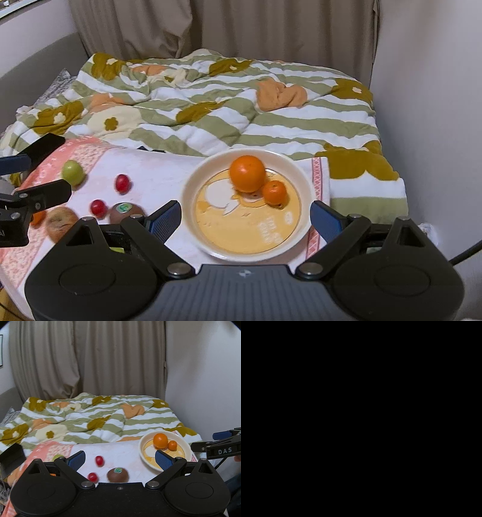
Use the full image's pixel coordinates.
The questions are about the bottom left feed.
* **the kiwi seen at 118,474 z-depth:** 28.6 centimetres
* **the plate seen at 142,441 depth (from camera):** 40.6 centimetres
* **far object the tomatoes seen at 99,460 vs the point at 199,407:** the point at 199,407
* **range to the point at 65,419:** 93.8 centimetres
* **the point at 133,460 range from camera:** 37.2 centimetres
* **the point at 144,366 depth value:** 130.8 centimetres
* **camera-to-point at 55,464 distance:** 8.3 centimetres
